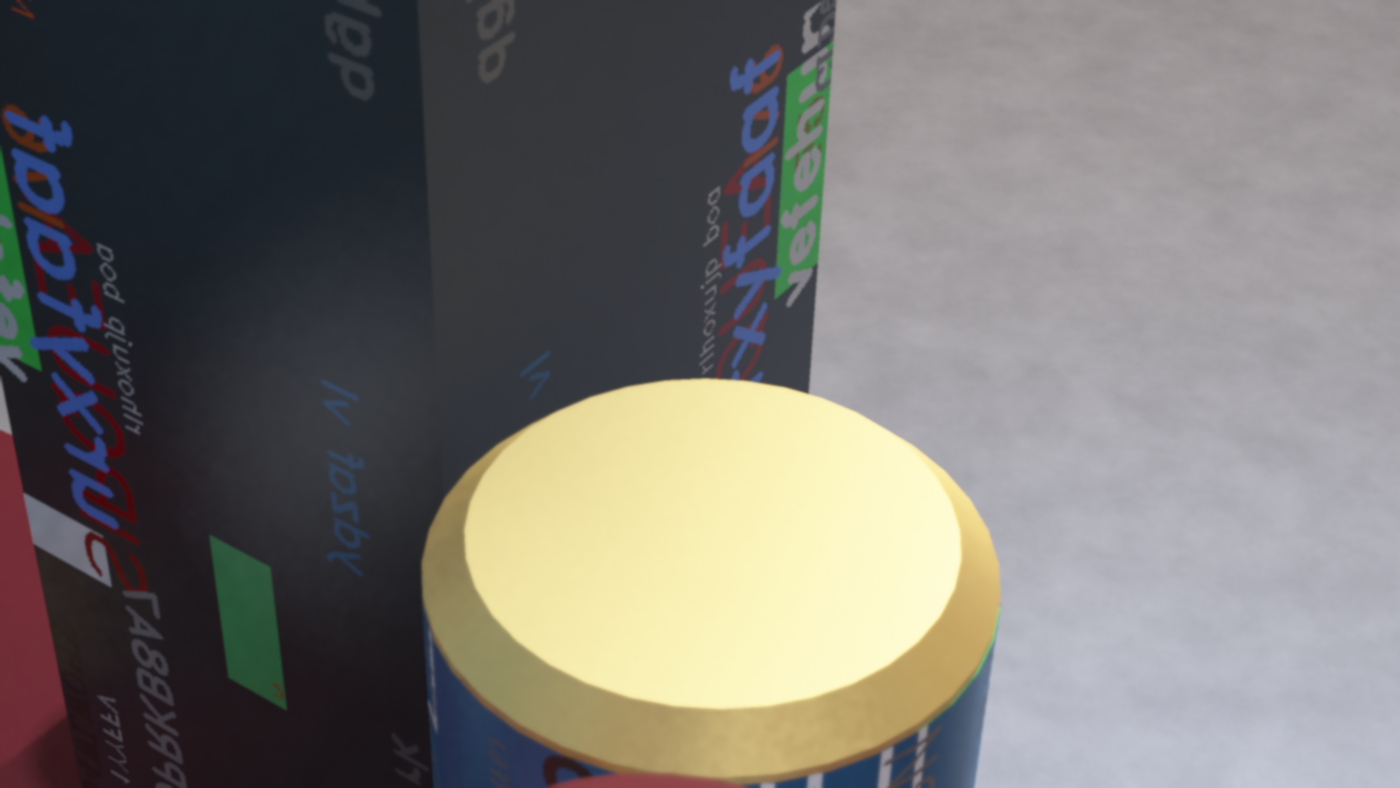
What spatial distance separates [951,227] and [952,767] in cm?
179.5

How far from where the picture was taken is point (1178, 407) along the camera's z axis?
1799 mm

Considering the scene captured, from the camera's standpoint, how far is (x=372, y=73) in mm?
216

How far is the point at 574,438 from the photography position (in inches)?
8.77

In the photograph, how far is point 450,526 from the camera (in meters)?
0.215

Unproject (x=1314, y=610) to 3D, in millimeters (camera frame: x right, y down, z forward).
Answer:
(425, 150, 1623)

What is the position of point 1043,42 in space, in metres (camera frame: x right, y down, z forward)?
(0.328, -0.336, 2.242)

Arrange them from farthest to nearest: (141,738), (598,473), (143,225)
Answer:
1. (141,738)
2. (143,225)
3. (598,473)

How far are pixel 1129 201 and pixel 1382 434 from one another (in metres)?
0.348

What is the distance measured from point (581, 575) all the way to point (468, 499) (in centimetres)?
1.5

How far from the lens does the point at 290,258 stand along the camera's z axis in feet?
0.779

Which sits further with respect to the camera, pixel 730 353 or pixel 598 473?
pixel 730 353

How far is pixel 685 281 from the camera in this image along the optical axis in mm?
270

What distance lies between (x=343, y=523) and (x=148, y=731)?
0.223 feet

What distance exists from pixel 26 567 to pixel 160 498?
0.139 m

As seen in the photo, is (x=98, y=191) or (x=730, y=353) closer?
(x=98, y=191)

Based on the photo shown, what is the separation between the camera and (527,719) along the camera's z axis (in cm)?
19.9

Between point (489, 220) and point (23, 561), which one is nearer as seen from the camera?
point (489, 220)

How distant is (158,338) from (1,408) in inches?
61.85

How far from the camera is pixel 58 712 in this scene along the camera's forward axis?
0.377 metres

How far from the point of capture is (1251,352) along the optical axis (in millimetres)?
1858

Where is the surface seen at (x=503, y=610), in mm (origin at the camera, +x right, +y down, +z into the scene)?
(-17, 19, 204)

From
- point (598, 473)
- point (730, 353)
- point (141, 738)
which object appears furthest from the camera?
point (141, 738)
